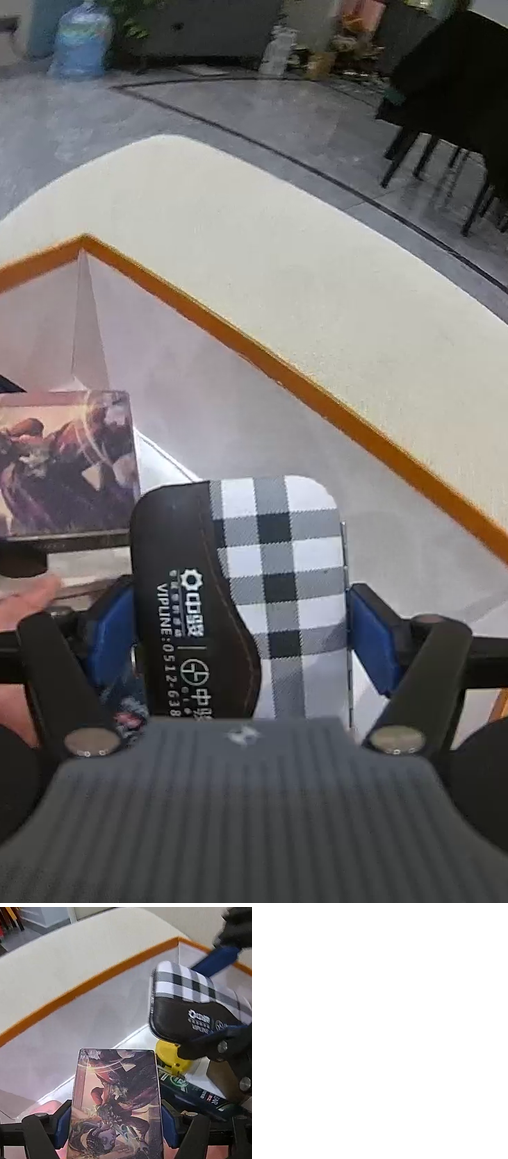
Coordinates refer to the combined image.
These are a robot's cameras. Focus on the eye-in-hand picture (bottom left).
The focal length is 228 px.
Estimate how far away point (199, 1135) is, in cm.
7.9
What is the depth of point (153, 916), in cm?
44.1
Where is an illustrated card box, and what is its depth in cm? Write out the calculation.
Location: (115, 1109)
Edges: (71, 1108), (159, 1108)
Size in pixels = 159 - 71 = 88 px
Real size ≈ 5.2 cm
Distance = focal length · real size / size in pixels = 228 · 5.2 / 88 = 13.5 cm
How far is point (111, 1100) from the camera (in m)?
0.132
